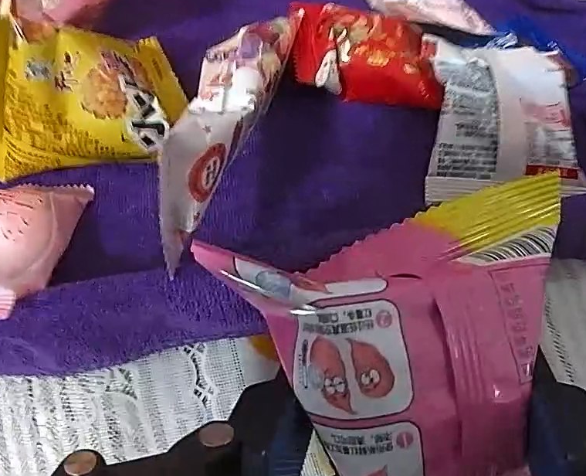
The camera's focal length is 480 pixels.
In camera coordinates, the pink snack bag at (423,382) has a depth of 88 millimetres.
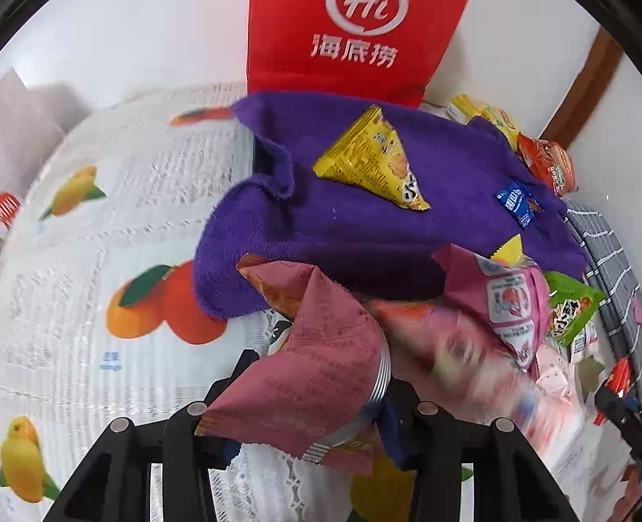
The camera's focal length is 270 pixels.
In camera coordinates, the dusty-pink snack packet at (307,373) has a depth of 74 millimetres.
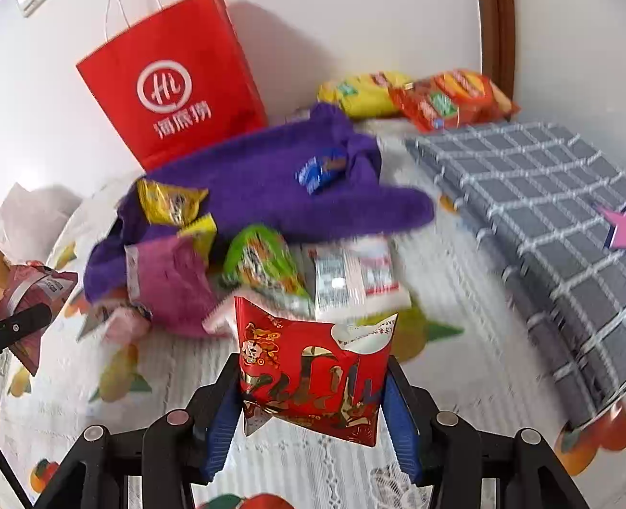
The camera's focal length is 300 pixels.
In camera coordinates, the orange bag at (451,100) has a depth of 342 millimetres.
